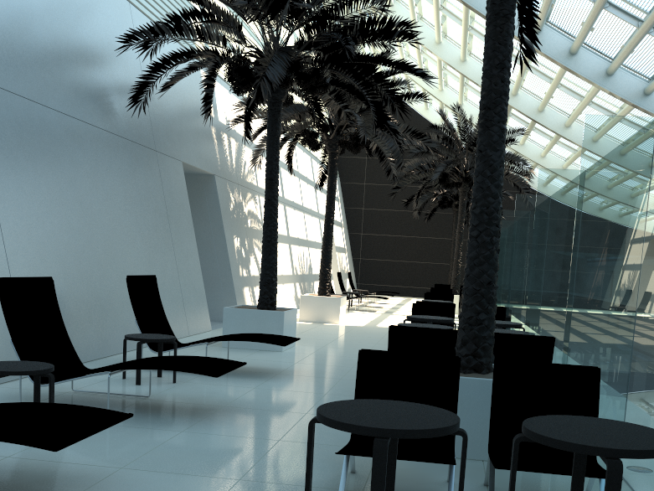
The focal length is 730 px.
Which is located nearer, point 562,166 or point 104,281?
point 104,281

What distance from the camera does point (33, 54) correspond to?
9.82 meters

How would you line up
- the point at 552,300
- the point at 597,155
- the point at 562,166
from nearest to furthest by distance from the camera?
the point at 597,155
the point at 552,300
the point at 562,166

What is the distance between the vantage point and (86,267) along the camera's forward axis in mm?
9947

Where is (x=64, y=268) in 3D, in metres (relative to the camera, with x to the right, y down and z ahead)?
(-3.29, 0.31, 9.38)

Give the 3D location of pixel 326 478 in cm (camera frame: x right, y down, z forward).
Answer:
(-1, 158, 482)

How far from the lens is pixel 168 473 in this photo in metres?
4.75

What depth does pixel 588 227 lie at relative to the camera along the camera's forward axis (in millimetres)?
5408

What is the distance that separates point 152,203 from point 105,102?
1804mm

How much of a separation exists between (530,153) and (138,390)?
24.2m

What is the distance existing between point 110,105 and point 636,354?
29.8 ft

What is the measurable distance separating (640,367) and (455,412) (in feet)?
4.60

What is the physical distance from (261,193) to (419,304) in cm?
921

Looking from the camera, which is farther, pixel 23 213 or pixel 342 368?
pixel 342 368

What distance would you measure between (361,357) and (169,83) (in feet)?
31.6

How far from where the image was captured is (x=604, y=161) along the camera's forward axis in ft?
17.7

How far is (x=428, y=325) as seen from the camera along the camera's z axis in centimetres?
888

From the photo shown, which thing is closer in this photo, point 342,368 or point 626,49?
point 342,368

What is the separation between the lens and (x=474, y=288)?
5993mm

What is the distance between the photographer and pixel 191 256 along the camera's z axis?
14.0 m

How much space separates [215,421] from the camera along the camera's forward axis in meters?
6.40

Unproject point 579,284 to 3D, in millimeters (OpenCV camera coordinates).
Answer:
(1885, 288, 5403)

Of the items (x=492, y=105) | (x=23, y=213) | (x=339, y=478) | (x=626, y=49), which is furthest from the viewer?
(x=626, y=49)
